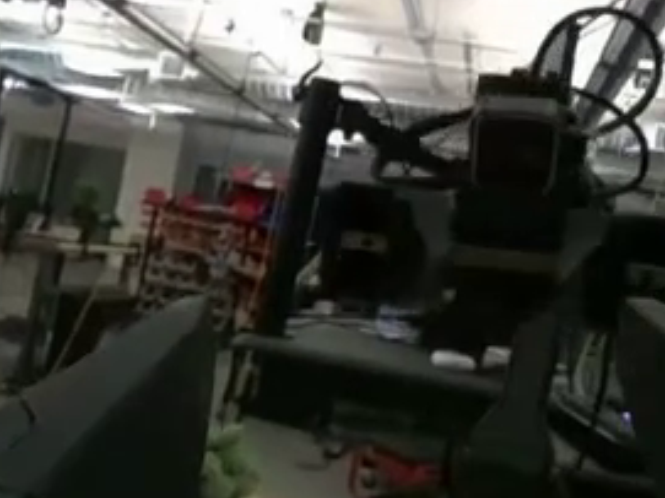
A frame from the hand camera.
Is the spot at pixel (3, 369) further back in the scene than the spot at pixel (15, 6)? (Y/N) N
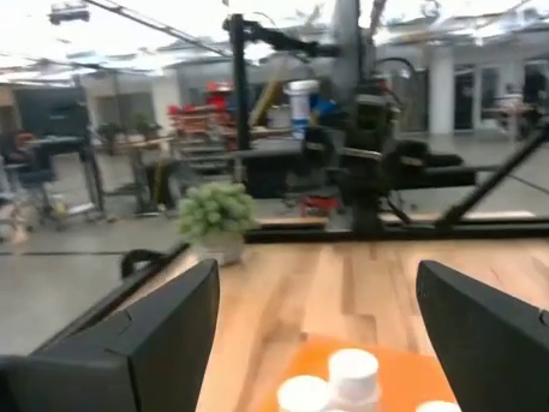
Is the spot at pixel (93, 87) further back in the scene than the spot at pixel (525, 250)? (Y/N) Y
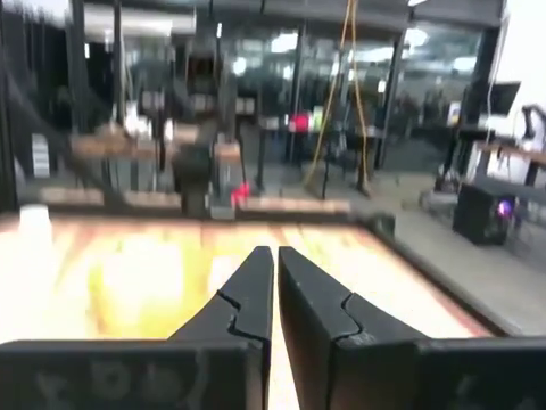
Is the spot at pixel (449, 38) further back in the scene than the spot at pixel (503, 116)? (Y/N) Y
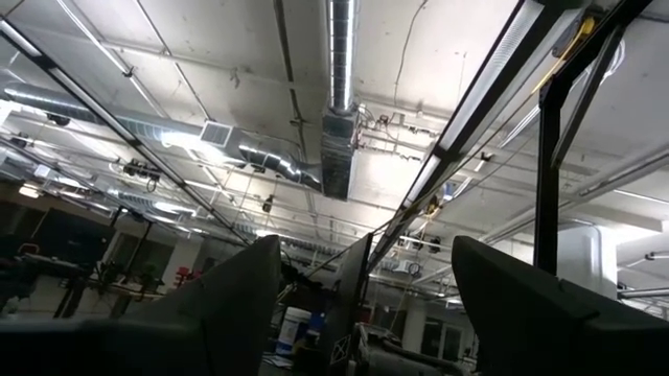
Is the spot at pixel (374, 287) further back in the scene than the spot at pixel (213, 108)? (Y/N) Y
